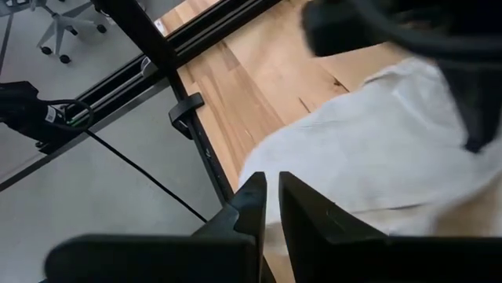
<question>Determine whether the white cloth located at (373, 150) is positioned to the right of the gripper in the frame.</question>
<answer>yes</answer>
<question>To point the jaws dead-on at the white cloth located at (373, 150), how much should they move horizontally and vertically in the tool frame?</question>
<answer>right: 11.7 centimetres, down: 4.5 centimetres</answer>
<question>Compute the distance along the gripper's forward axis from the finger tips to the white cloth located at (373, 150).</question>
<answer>14.3 centimetres</answer>
